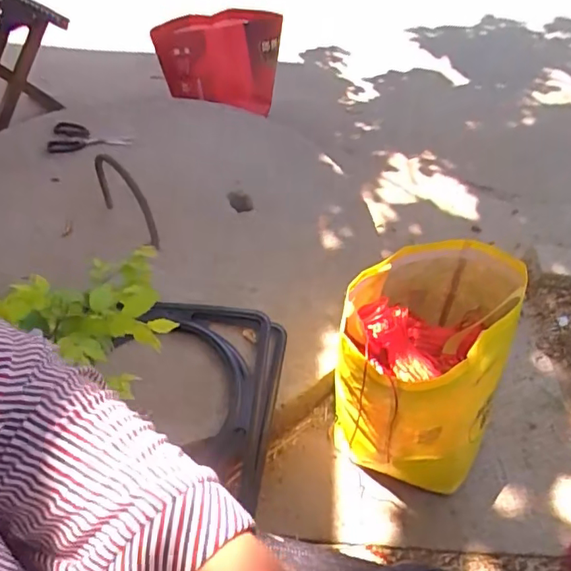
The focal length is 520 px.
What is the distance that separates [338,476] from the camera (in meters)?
0.750

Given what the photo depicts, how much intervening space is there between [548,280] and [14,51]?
207.6 cm

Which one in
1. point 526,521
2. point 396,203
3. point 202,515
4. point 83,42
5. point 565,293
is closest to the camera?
point 202,515

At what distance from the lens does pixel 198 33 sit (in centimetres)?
124.3

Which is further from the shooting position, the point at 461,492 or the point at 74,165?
the point at 74,165

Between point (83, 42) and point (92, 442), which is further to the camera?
point (83, 42)

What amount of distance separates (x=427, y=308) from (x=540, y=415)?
24.8 centimetres

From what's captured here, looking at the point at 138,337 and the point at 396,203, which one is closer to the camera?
the point at 138,337

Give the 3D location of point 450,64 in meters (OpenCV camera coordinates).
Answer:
(0.516, -0.694, 1.637)

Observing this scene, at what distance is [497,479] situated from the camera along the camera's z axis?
748mm

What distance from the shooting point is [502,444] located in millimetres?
784

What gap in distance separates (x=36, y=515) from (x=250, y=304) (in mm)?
635

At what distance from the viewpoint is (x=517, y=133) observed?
1436 mm

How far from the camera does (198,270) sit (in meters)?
0.948

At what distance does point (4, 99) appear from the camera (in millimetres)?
1483

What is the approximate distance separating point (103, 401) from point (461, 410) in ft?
1.544

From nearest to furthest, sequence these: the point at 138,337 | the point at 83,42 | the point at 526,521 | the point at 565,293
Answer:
the point at 138,337, the point at 526,521, the point at 565,293, the point at 83,42

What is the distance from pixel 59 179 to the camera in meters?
1.064

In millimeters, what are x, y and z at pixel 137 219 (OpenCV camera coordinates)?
(-286, -128, 1007)

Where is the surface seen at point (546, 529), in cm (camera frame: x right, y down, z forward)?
(34.8, 32.6, 69.7)

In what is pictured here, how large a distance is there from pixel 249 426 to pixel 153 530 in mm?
498

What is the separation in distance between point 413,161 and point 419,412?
2.879ft

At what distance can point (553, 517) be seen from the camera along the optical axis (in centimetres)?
70.8
